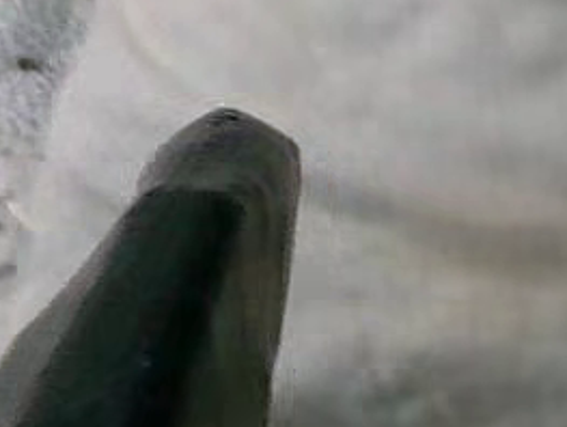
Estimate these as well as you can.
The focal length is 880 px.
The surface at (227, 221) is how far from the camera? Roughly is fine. 0.07 m
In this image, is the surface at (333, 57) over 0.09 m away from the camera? Yes
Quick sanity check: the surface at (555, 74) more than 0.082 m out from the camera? Yes
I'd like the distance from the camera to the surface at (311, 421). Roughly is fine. 0.20 m
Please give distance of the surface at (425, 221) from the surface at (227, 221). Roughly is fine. 0.11 m
